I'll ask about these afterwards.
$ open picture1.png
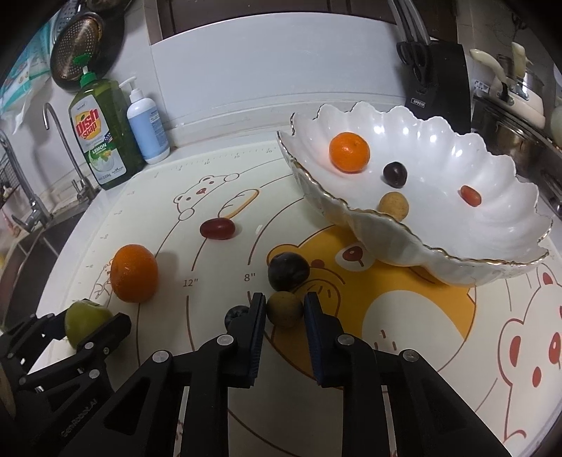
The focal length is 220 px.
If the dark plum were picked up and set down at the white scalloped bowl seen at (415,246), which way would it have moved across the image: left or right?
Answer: right
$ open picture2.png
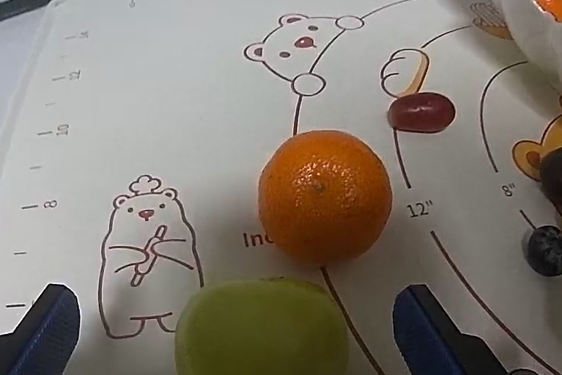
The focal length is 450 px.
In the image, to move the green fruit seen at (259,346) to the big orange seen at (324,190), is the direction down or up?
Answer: up
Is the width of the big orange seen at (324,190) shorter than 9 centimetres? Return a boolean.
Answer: true
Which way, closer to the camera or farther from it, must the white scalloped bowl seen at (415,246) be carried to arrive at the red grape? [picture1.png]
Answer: farther
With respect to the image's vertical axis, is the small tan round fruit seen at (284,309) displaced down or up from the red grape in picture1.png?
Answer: down
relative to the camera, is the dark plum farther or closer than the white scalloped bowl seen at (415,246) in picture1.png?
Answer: farther
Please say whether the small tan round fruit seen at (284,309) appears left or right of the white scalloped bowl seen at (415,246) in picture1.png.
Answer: left
